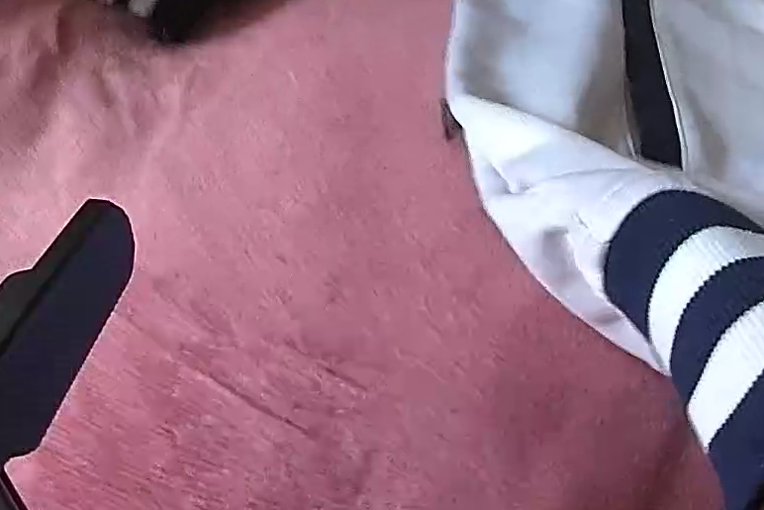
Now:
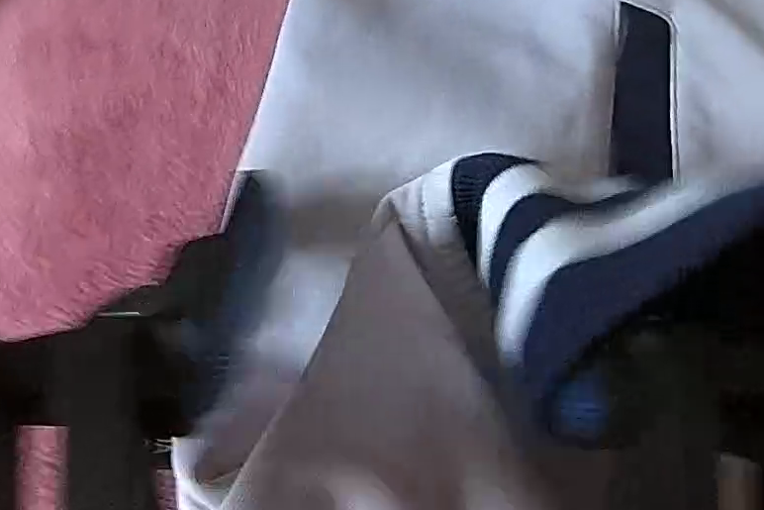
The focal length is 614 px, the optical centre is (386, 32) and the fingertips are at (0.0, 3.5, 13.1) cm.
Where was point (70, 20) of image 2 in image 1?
[308, 32]
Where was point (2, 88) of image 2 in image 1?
[261, 61]
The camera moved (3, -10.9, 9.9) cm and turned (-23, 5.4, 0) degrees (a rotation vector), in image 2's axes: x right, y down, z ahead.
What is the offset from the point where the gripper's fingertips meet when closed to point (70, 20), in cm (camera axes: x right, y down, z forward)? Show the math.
In image 1: (308, 32)
Lens distortion: noticeable, but triangulation still works here
Without the rotation = (308, 32) rotated by (23, -5.4, 0) degrees = (238, -231)
Shift in y = -231 - 20 = -251 px
Pixels from centre = -231 - 32 = -263 px
Depth = (focal length · move down - pixels from centre · move ahead) / shift = (614 · (-10.9) - (-263) · 9.9) / (-251) = (-6692.6 - (-2603.7)) / (-251) = -4088.9 / (-251) = 16.3 cm
Right of the camera ≈ -9.3 cm
Down from the camera ≈ -0.4 cm
From the fingertips = (right, down, depth) - fingertips = (-9.3, -0.4, 16.3) - (0.0, 3.5, 13.1) = (-9.3, -3.9, 3.2) cm
Between the fingers? no
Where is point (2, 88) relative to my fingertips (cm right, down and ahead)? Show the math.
In image 1: (261, 61)
Lens distortion: noticeable, but triangulation still works here
Without the rotation = (261, 61) rotated by (23, -5.4, 0) degrees = (188, -198)
Shift in y = -198 - 88 = -286 px
Pixels from centre = -198 - 32 = -230 px
Depth = (focal length · move down - pixels from centre · move ahead) / shift = (614 · (-10.9) - (-230) · 9.9) / (-286) = (-6692.6 - (-2277)) / (-286) = -4415.6 / (-286) = 15.4 cm
Right of the camera ≈ -11.3 cm
Down from the camera ≈ 1.6 cm
From the fingertips = (right, down, depth) - fingertips = (-11.3, 1.6, 15.4) - (0.0, 3.5, 13.1) = (-11.3, -1.9, 2.3) cm
Between the fingers? no
